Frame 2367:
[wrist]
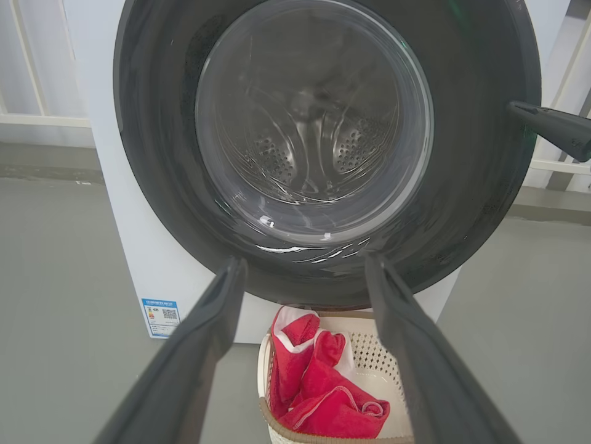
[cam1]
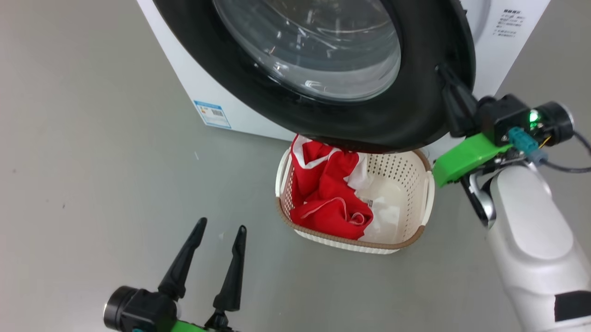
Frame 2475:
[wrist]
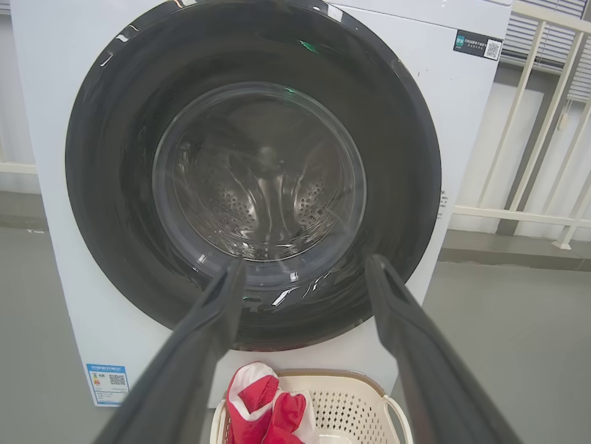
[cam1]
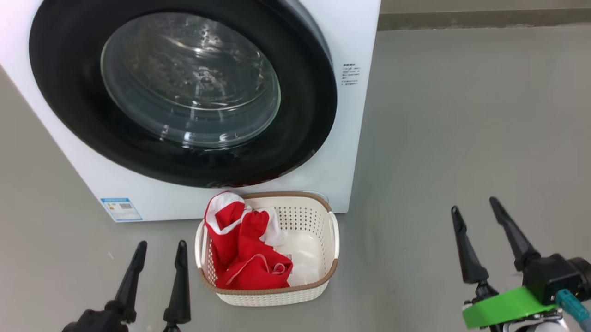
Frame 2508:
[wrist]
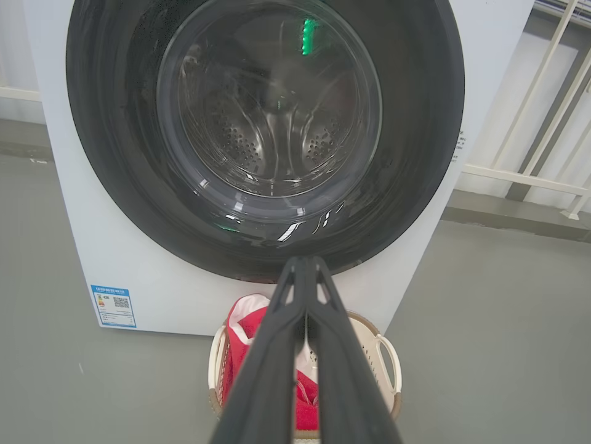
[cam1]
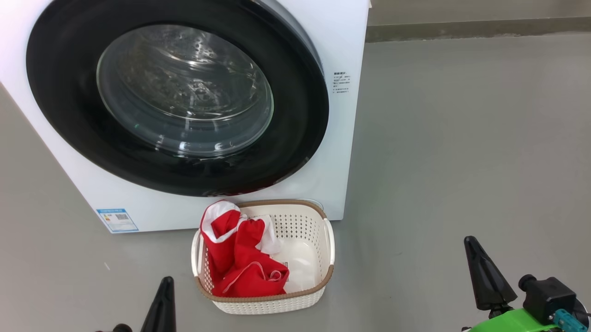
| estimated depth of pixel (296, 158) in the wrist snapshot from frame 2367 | 45.6 cm |
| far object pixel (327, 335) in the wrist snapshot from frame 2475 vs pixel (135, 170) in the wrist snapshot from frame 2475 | pixel (327, 335) in the wrist snapshot from frame 2475 |
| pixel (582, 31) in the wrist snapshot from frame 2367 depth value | 102.5 cm |
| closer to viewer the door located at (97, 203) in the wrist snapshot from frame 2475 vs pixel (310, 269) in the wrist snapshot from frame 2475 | the door located at (97, 203) in the wrist snapshot from frame 2475 |
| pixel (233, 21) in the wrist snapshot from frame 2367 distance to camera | 33.1 cm |
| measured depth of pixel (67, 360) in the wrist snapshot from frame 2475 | 67.1 cm |
